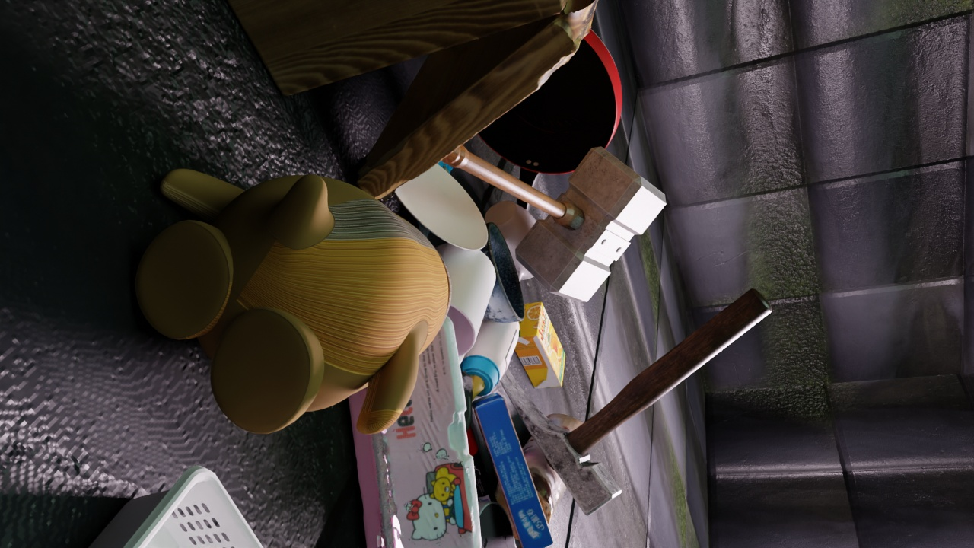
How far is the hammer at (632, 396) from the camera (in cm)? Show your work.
Edge pixels: (532, 444), (771, 310)
Actual size across the line of sight ≈ 30.3 cm
Apparent size = sqrt((771 - 532)^2 + (444 - 310)^2) = 274 px
Focal length ≈ 700 px
Distance from the camera = focal length * actual size / apparent size = 700 * 30.3 / 274 = 77.4 cm
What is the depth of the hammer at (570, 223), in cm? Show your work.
Edge pixels: (448, 154), (605, 281)
Actual size across the line of sight ≈ 21.0 cm
Apparent size = sqrt((605 - 448)^2 + (281 - 154)^2) = 202 px
Distance from the camera = focal length * actual size / apparent size = 700 * 21.0 / 202 = 72.8 cm
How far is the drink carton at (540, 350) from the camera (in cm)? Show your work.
Edge pixels: (525, 305), (561, 386)
Actual size across the line of sight ≈ 12.3 cm
Apparent size = sqrt((561 - 525)^2 + (386 - 305)^2) = 89 px
Distance from the camera = focal length * actual size / apparent size = 700 * 12.3 / 89 = 96.7 cm
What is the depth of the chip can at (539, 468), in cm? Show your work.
Edge pixels: (574, 417), (515, 539)
Actual size across the line of sight ≈ 17.0 cm
Apparent size = sqrt((574 - 515)^2 + (539 - 417)^2) = 136 px
Distance from the camera = focal length * actual size / apparent size = 700 * 17.0 / 136 = 87.5 cm
